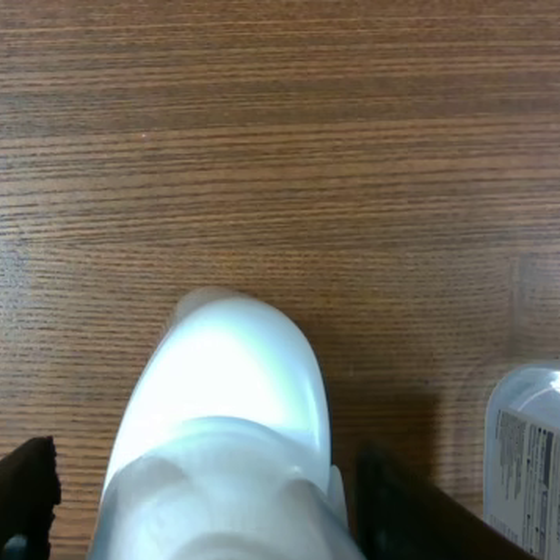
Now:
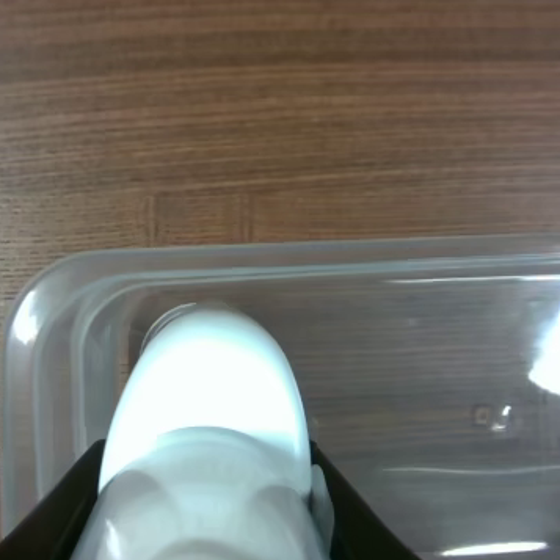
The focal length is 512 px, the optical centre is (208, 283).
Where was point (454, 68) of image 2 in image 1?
out of view
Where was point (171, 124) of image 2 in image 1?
[543, 177]
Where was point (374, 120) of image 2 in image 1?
out of view
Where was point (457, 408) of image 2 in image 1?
out of view
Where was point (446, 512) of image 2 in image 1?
out of view
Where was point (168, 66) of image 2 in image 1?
[543, 110]
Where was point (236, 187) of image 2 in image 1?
out of view
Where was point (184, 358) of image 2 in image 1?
moved
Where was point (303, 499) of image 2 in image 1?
on the gripper
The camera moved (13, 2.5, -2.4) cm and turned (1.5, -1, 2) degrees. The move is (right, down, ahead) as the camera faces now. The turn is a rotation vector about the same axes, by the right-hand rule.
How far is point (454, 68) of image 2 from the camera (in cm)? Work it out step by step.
In image 1: out of view, so can't triangulate
Depth by eye: about 20.0 cm
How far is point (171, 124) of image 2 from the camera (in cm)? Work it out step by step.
In image 1: (543, 177)
Lens distortion: small
With the camera's turn undone = (543, 177) rotated by (-1.5, 1, -2) degrees = (550, 178)
Disparity in x = 550 - 171 = 379 px
Pixels from centre = 550 - 208 = 342 px
Depth = (focal length * move right - pixels from centre * move ahead) / disparity = (512 * 13 - 342 * (-2.4)) / 379 = (6656 - (-820.8)) / 379 = 7476.8 / 379 = 19.7 cm
